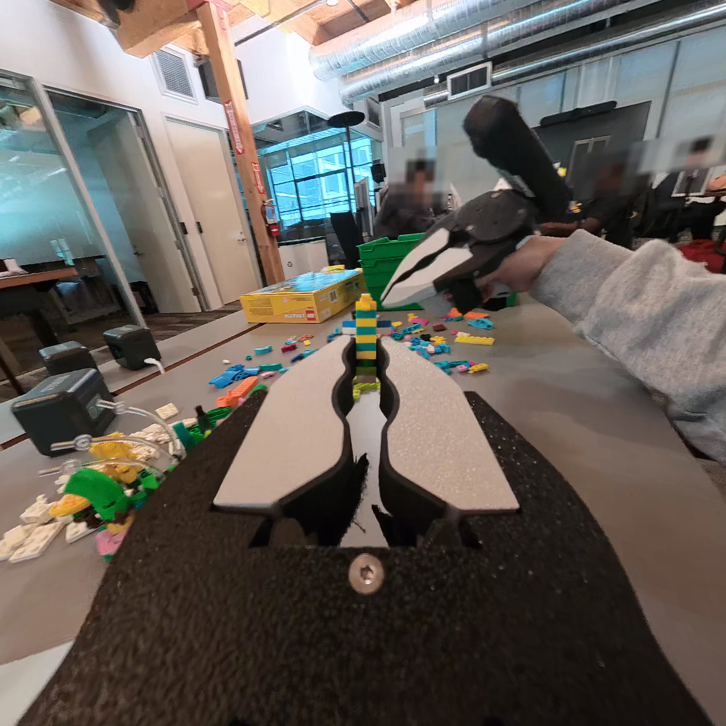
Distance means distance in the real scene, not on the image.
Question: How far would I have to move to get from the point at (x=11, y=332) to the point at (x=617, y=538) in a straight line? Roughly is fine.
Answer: about 14 ft

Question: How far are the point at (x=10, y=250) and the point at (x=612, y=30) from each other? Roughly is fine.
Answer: about 25 ft

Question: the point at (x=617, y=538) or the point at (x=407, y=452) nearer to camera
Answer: the point at (x=407, y=452)

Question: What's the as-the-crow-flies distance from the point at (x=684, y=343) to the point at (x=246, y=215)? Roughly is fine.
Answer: about 19 ft

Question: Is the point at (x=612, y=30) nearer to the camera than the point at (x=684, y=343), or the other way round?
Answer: the point at (x=684, y=343)

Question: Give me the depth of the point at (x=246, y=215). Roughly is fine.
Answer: about 16 ft

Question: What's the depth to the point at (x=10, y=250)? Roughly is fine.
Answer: about 9 ft

